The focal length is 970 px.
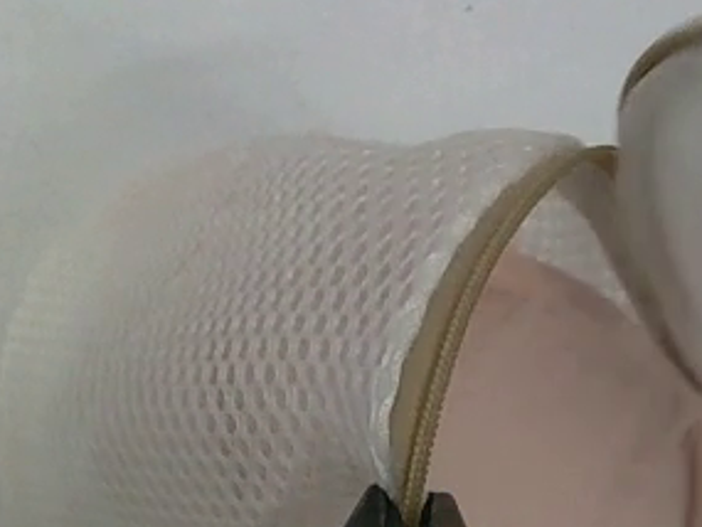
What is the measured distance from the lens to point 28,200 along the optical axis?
0.307 metres

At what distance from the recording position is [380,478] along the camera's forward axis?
0.428 feet

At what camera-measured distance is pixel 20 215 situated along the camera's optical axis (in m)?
0.304

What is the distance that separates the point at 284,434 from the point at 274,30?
0.262 m

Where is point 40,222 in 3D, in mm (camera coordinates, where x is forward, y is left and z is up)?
(307, 93, 11)

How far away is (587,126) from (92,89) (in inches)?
10.51

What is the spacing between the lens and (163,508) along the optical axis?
16.9 cm

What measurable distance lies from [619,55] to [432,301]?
1.429ft

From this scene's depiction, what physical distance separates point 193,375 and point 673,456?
0.386ft

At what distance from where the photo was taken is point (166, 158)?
13.35 inches

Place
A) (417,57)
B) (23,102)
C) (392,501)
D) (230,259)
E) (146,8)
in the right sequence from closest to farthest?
(392,501), (230,259), (23,102), (146,8), (417,57)

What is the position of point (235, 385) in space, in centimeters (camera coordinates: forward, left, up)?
(15.1, 1.8, -1.9)

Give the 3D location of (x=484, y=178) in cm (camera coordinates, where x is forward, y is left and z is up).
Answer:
(14.3, -2.0, 1.2)

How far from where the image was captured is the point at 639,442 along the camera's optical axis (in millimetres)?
210

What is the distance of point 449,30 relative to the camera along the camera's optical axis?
1.459ft

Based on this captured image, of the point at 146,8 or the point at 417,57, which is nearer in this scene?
the point at 146,8

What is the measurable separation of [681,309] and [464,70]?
0.263 m

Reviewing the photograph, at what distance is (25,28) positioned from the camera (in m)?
0.318

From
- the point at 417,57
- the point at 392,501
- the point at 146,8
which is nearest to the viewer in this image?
the point at 392,501

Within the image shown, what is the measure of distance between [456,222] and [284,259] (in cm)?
2.9

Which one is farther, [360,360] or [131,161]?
[131,161]

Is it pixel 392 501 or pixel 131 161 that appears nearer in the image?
pixel 392 501

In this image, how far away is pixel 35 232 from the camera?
0.306 metres
